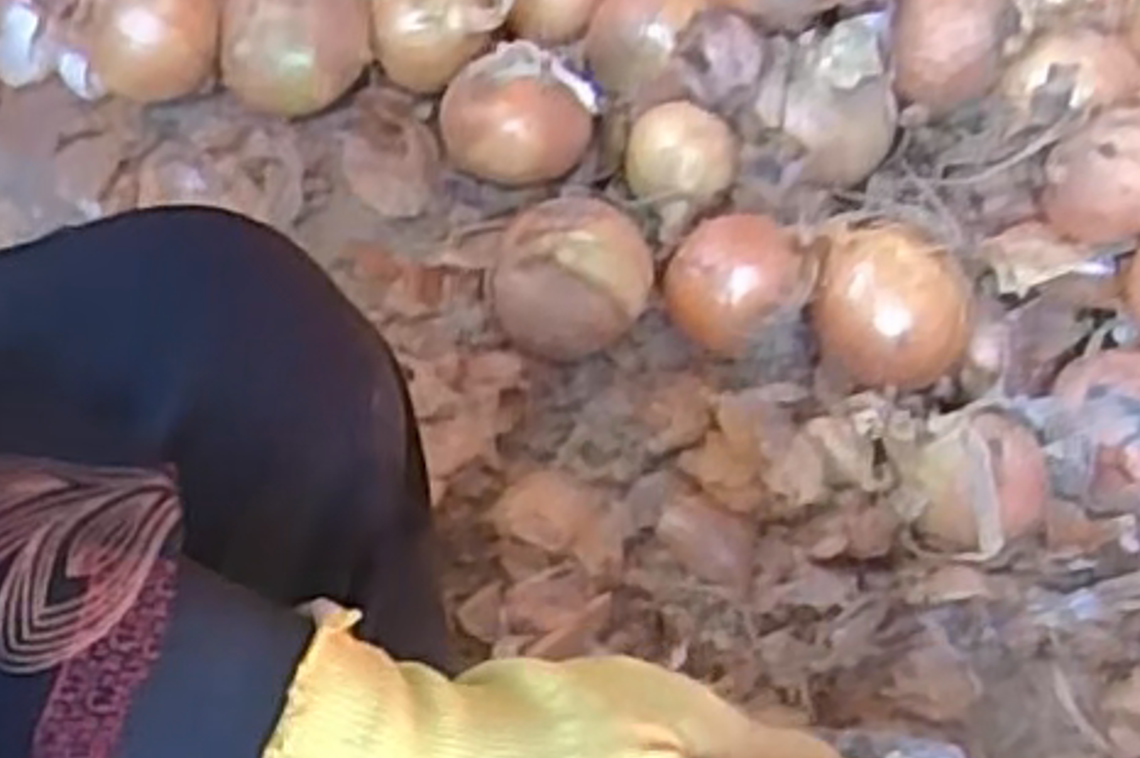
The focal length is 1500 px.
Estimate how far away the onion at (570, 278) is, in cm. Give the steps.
Edges: (487, 278), (654, 278)
Physical size ≈ 9.5 cm
Size in pixels = 654 − 487 = 167 px
Distance = focal length × physical size ÷ size in pixels = 1500 × 9.5 ÷ 167 = 85.3 cm
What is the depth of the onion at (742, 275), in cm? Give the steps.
Edges: (683, 334), (792, 228)
Physical size ≈ 8.7 cm
Size in pixels = √((792 − 683)² + (334 − 228)²) = 152 px
Distance = focal length × physical size ÷ size in pixels = 1500 × 8.7 ÷ 152 = 85.9 cm
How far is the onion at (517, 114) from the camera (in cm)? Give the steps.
Edges: (437, 115), (596, 115)
Physical size ≈ 9.5 cm
Size in pixels = 596 − 437 = 159 px
Distance = focal length × physical size ÷ size in pixels = 1500 × 9.5 ÷ 159 = 89.6 cm
